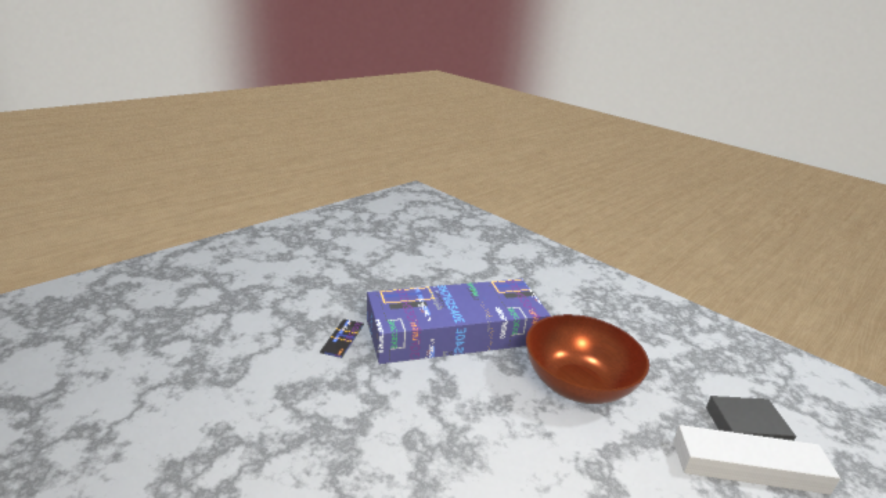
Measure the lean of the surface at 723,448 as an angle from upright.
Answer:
approximately 90°
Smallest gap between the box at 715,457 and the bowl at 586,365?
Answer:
approximately 5.4 cm
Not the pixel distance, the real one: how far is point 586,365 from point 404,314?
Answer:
approximately 23.6 cm
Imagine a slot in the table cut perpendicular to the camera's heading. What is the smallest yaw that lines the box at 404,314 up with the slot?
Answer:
approximately 16°
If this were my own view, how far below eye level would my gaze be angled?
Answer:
approximately 28°
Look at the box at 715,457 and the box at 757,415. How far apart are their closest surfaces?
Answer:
approximately 0.5 cm
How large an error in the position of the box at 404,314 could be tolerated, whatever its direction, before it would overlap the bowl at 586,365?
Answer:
approximately 0.7 cm
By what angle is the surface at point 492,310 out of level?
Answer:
approximately 0°
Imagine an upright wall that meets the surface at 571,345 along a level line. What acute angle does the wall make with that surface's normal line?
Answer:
approximately 46°
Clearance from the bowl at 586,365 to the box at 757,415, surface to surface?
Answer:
approximately 8.1 cm
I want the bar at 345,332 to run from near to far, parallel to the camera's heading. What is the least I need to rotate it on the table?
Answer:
approximately 11°
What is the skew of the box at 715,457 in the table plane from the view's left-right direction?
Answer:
approximately 7°
